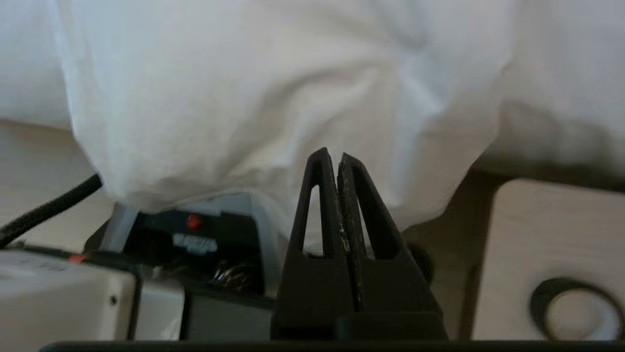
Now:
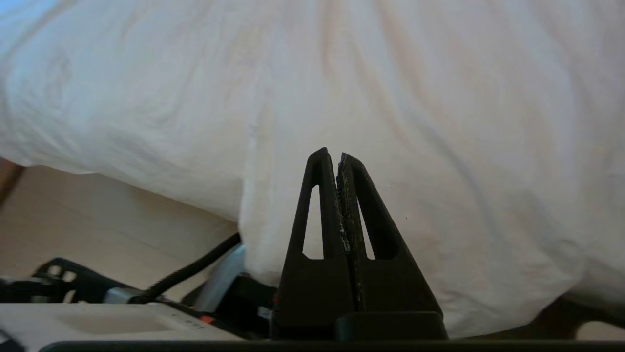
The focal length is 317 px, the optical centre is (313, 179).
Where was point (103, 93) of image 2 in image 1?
out of view
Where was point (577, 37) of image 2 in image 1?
out of view
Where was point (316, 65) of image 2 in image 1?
out of view
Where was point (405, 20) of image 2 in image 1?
out of view
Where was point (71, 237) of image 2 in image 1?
out of view
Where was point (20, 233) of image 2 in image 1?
out of view
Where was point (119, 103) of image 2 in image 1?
out of view
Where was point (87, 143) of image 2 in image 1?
out of view
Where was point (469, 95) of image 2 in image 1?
out of view
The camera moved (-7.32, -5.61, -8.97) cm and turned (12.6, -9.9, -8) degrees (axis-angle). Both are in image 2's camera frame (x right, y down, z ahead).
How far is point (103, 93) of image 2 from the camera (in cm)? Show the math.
In image 1: out of view, so can't triangulate
Estimated depth ≈ 59.5 cm
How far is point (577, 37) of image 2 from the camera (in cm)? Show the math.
In image 1: out of view, so can't triangulate
Estimated depth ≈ 25.7 cm
